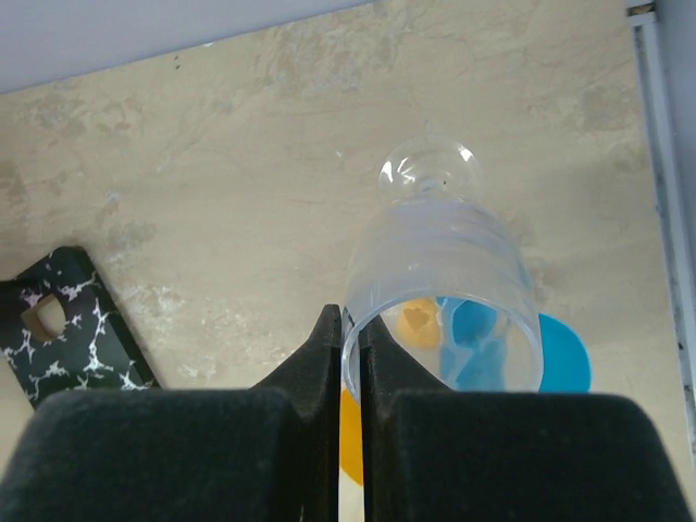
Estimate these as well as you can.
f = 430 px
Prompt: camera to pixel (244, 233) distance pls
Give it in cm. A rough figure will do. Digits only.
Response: 45

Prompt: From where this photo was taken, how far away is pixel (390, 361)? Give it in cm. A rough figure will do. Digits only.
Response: 9

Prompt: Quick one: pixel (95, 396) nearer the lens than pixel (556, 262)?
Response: Yep.

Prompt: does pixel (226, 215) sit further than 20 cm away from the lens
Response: Yep.

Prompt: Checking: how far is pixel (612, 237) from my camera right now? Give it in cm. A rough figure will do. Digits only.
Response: 40

